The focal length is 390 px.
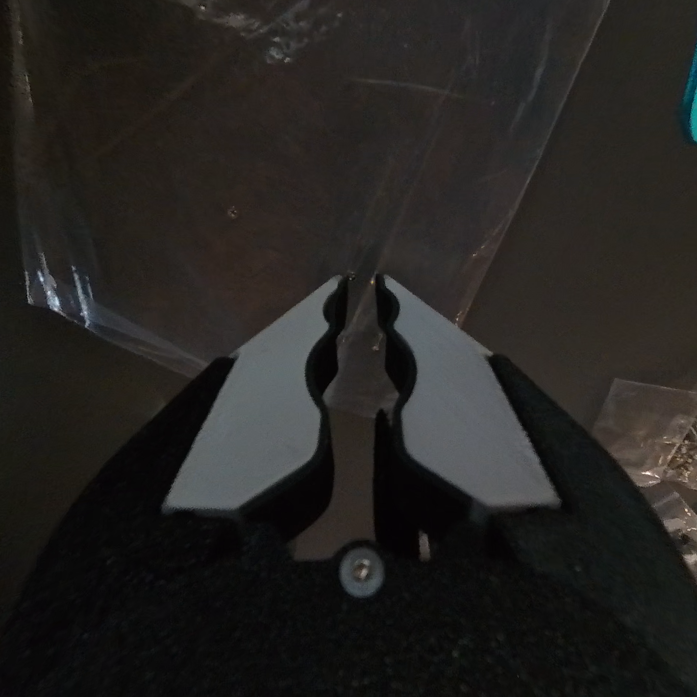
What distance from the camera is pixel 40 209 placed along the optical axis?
147mm

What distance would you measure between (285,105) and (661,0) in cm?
12.2

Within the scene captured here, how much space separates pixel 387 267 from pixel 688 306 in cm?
12.7

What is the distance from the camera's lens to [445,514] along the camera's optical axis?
0.069 meters

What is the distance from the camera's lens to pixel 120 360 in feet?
0.580

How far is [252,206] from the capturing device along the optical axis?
0.471 ft

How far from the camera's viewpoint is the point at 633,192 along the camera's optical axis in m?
0.136

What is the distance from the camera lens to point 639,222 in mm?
141

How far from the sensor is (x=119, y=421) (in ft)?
0.632

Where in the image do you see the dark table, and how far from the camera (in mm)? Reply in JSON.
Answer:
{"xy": [609, 256], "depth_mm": 148}

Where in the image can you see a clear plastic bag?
(303, 53)

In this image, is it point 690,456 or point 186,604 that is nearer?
point 186,604

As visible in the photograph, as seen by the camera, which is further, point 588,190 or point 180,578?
point 588,190

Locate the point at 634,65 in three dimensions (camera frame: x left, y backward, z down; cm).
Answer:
(-9.4, -11.7, -9.3)

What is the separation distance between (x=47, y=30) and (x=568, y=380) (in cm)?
23.1

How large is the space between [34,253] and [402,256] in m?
0.141

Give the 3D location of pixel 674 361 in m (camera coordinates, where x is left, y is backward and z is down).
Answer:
(-0.146, -0.169, 0.005)

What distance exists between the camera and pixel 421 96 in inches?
4.90

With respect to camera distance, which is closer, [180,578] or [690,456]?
[180,578]
